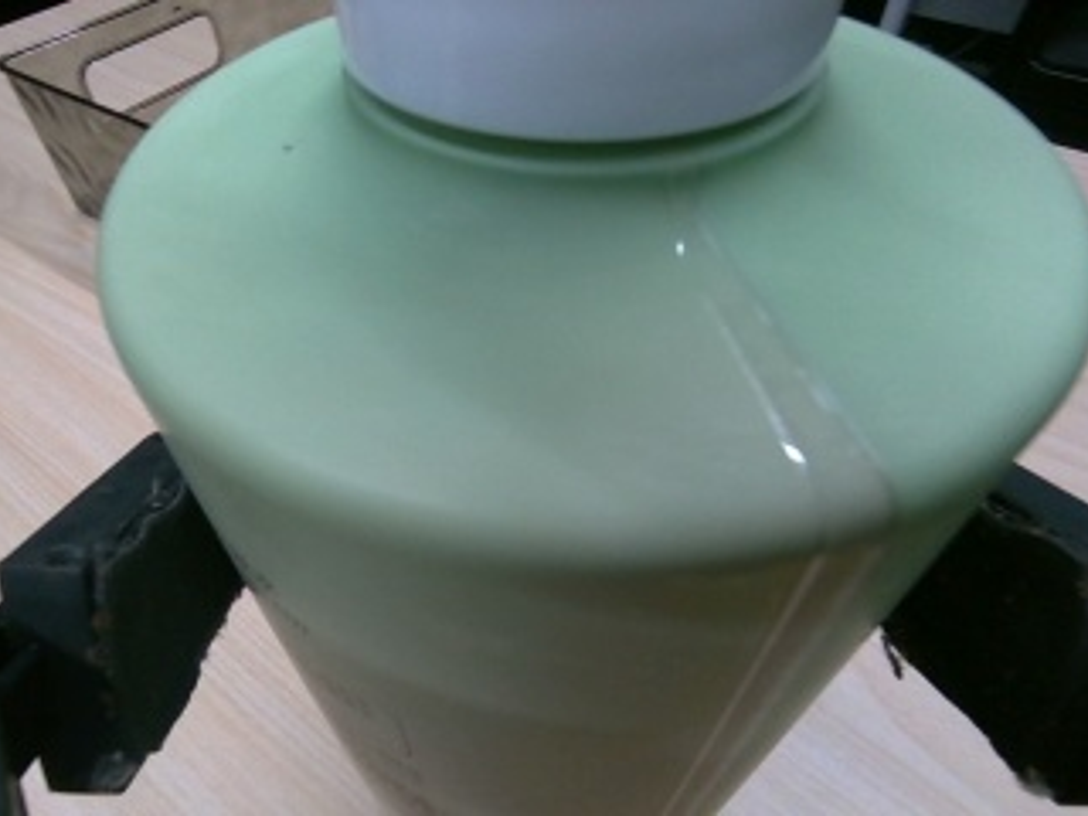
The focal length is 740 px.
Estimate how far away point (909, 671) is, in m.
0.215
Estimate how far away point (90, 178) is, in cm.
34.1
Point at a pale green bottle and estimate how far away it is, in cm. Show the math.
Position in the image: (603, 341)
Edges: (151, 407), (1052, 407)
Size in the image = 1052 - 151 = 901 px
True size ≈ 6.1 cm
Depth = focal length * true size / size in the image = 740 * 6.1 / 901 = 5.0 cm
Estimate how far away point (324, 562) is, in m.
0.051
